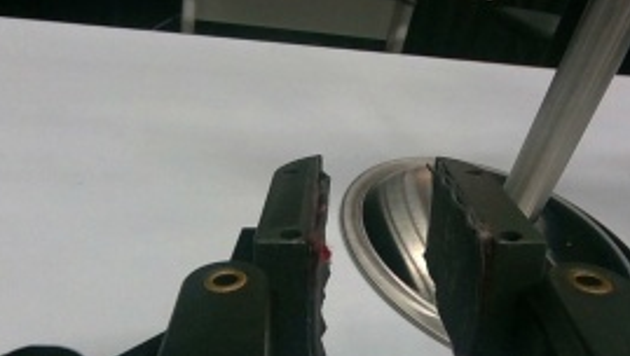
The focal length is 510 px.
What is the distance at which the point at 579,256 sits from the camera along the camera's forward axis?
0.748 feet

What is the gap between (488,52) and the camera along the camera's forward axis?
215.9cm

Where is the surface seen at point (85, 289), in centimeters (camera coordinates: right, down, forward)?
(-7.5, 3.7, 16.9)

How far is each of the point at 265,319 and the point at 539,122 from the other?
17.1 cm

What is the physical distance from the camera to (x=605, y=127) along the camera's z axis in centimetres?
40.1

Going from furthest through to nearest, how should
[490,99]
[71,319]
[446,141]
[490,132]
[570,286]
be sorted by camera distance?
[490,99]
[490,132]
[446,141]
[71,319]
[570,286]

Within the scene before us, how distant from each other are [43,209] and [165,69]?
15.6 centimetres

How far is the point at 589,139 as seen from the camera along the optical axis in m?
0.374

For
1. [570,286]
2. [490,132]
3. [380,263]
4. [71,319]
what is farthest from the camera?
[490,132]

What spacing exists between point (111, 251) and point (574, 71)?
182mm

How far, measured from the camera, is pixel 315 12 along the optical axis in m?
1.673

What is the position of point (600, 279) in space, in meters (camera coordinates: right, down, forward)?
(0.040, 0.014, 0.069)

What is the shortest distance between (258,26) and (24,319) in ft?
5.261

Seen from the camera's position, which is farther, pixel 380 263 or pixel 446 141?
pixel 446 141

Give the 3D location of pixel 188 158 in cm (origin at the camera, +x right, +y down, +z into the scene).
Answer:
(-6.1, -1.0, 24.8)

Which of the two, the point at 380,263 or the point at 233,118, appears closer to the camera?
the point at 380,263

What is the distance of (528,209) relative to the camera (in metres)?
0.208

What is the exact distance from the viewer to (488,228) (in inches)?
2.95

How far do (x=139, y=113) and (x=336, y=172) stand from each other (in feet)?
0.361

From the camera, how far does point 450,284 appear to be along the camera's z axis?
0.088 m

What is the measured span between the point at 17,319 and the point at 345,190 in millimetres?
147

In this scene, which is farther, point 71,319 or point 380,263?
point 380,263

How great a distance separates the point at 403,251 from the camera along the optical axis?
8.15 inches
